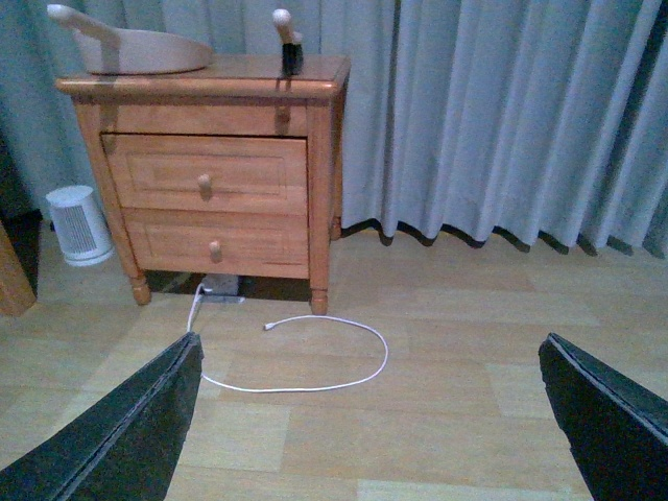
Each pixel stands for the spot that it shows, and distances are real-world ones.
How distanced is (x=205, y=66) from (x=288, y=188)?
0.938 feet

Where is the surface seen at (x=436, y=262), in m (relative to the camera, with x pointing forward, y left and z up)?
(1.180, -0.290, -0.020)

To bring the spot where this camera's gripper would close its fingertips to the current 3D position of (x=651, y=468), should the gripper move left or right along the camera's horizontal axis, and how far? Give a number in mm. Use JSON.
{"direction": "right", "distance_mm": 46}

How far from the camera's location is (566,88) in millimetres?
919

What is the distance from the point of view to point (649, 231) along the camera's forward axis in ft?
3.612

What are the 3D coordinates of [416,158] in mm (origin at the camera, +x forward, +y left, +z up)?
(1046, -208, 245)

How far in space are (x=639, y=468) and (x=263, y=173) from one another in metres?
0.764

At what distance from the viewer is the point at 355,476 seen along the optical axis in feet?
2.128

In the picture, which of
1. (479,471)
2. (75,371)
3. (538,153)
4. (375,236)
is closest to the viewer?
(479,471)

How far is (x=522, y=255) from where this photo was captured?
47.85 inches

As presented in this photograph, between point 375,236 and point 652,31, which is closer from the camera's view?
point 652,31

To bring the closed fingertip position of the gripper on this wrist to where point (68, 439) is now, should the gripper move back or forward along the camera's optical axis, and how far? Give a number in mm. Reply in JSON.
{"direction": "back", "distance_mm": 33}

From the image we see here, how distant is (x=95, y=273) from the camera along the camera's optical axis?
1.091m

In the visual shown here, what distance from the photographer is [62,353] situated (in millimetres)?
853

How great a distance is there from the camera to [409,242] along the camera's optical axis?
1.266m

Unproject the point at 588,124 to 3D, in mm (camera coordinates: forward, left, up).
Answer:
(964, -594, 306)

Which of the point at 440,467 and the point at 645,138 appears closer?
the point at 440,467

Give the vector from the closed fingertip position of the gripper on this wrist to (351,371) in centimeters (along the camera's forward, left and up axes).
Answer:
(73.3, -2.6, -21.0)

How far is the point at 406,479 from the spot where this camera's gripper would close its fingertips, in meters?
0.645

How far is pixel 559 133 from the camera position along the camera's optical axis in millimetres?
961

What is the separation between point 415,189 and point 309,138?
0.432m

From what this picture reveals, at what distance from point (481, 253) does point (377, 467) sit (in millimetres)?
749

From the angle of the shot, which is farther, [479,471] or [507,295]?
[507,295]

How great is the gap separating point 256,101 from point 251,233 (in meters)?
0.262

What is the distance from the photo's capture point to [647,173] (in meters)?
0.983

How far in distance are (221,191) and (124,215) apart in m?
0.224

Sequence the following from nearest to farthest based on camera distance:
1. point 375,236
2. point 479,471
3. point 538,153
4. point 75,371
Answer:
point 479,471 → point 75,371 → point 538,153 → point 375,236
